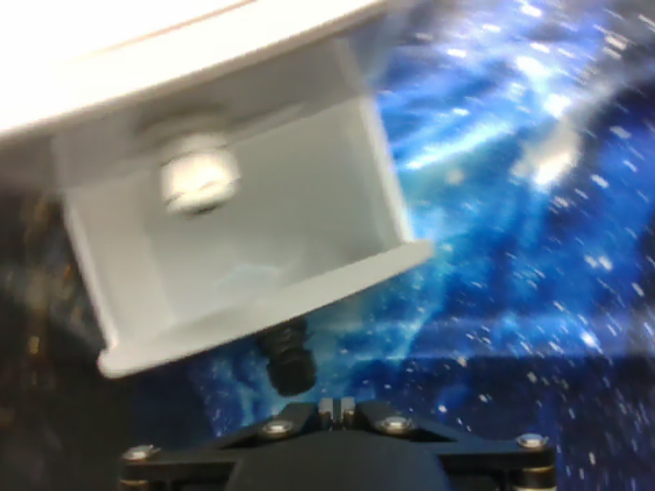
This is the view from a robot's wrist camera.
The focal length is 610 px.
<question>For this image, is the point at column 606, row 49 less than 280 mm away from the camera? True or false?</question>
<answer>false</answer>
<question>What's the range from the camera to the point at column 242, row 334, in mm? Just the number.</question>
<answer>317</answer>
<question>What's the distance from my viewpoint to the point at column 612, row 464, in mm? Just the number.</question>
<answer>381</answer>
<question>How far is the point at column 19, row 280 from me, looking through this camera, in mm? Just the number.</question>
<answer>405</answer>
